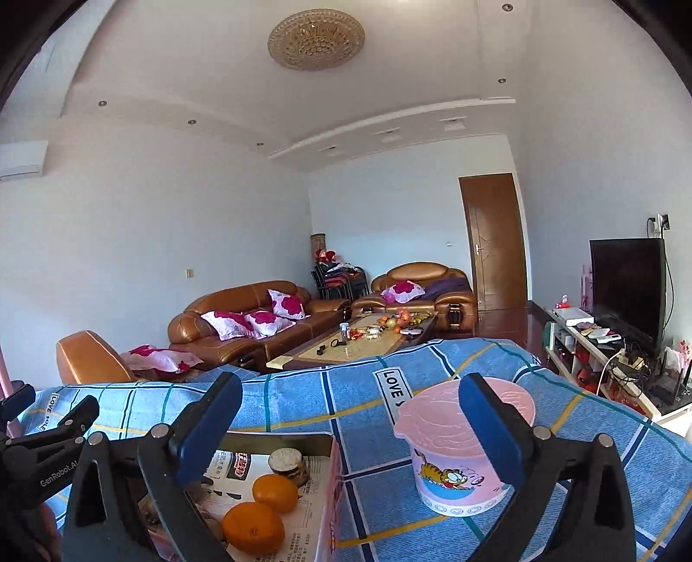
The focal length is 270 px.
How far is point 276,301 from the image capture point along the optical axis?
3.022m

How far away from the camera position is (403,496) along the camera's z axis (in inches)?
7.07

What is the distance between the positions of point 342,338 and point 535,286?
3.212m

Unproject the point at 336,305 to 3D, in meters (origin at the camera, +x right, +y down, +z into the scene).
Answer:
(-0.156, 0.106, 3.441)

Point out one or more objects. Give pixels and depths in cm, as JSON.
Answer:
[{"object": "pale lid", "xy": [287, 464], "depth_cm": 19.8}, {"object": "pink plastic cartoon cup", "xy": [462, 453], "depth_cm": 12.7}]

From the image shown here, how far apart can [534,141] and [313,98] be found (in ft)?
8.731

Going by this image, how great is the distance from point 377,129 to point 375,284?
7.497 feet

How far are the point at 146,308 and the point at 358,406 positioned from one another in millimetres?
2552

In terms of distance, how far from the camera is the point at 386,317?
1992 millimetres

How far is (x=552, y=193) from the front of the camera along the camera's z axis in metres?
2.155

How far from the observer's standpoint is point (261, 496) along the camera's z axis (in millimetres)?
163

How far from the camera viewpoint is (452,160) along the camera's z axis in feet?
11.790

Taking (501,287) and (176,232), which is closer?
(176,232)

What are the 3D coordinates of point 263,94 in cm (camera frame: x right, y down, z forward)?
(-89.9, -214.7, 209.3)

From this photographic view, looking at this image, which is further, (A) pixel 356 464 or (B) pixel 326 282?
(B) pixel 326 282

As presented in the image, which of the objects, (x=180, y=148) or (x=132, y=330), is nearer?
(x=132, y=330)

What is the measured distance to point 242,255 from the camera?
317.0 cm

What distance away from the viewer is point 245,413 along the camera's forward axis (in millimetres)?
286
